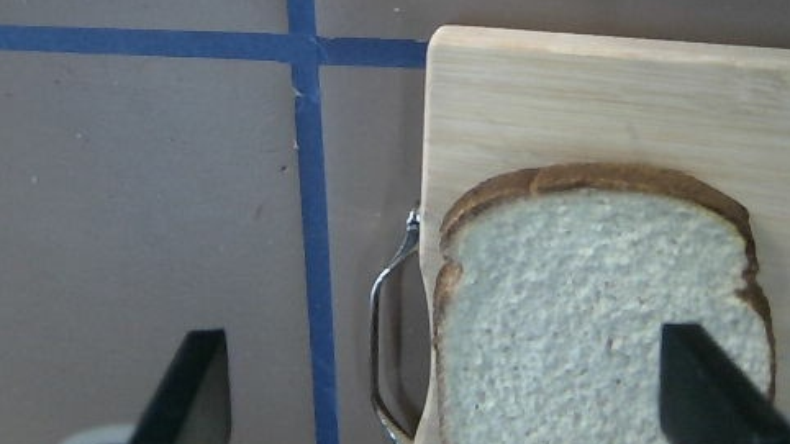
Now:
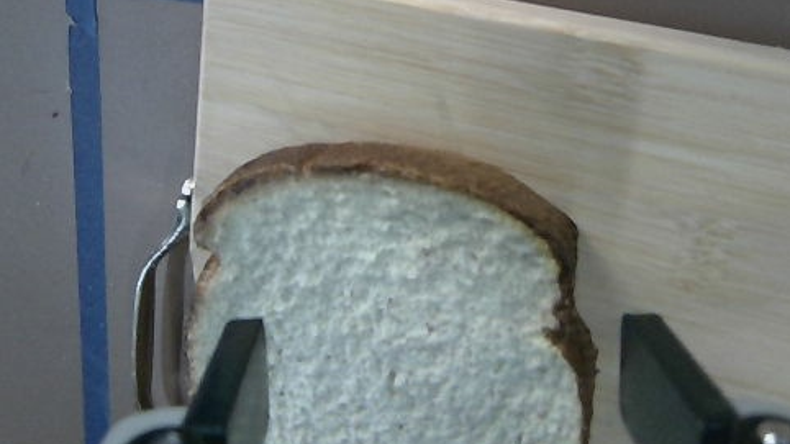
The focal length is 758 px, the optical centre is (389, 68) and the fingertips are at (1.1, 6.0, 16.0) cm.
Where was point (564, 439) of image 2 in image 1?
[757, 373]
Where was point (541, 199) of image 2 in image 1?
[718, 191]
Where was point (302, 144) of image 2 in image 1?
[516, 171]
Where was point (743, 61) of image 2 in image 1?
out of view
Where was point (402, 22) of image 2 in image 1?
[593, 69]
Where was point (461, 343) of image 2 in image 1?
[668, 309]
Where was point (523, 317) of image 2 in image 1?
[717, 283]
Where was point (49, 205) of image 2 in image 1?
[280, 242]
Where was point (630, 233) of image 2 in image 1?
[788, 209]
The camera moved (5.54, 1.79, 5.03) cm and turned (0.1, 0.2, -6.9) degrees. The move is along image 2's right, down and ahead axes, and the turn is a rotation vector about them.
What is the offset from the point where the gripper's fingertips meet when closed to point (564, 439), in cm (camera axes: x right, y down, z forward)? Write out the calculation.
In image 1: (757, 373)
Lens distortion: small
Without the rotation = (757, 373) rotated by (-0.1, -0.2, 6.9) degrees = (715, 416)
Disparity in x = 715 - 564 = 151 px
Pixels from centre = 715 - 389 = 326 px
Depth = (focal length * move right - pixels from centre * move ahead) / disparity = (758 * 5.54 - 326 * 5.03) / 151 = (4199.32 - 1639.78) / 151 = 2559.54 / 151 = 17.0 cm
Right of the camera = (x - centre x) * depth / focal length = (564 - 389) * 17.0 / 758 = 3.9 cm
Down from the camera = (y - centre y) * depth / focal length = (439 - 68) * 17.0 / 758 = 8.3 cm
Offset = (right, down, depth) - fingertips = (3.9, 8.3, 17.0) - (1.1, 6.0, 16.0) = (2.8, 2.3, 1.0) cm
Would the fingertips close on that exact spot? no
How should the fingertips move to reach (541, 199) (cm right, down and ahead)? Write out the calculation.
In image 1: (718, 191)
Lens distortion: small
Without the rotation = (718, 191) rotated by (-0.1, -0.2, 6.9) degrees = (698, 231)
Disparity in x = 698 - 541 = 157 px
Pixels from centre = 698 - 389 = 309 px
Depth = (focal length * move right - pixels from centre * move ahead) / disparity = (758 * 5.54 - 309 * 5.03) / 157 = (4199.32 - 1554.27) / 157 = 2645.05 / 157 = 16.8 cm
Right of the camera = (x - centre x) * depth / focal length = (541 - 389) * 16.8 / 758 = 3.4 cm
Down from the camera = (y - centre y) * depth / focal length = (199 - 68) * 16.8 / 758 = 2.9 cm
Offset = (right, down, depth) - fingertips = (3.4, 2.9, 16.8) - (1.1, 6.0, 16.0) = (2.3, -3.1, 0.8) cm
Would the fingertips close on that exact spot? no
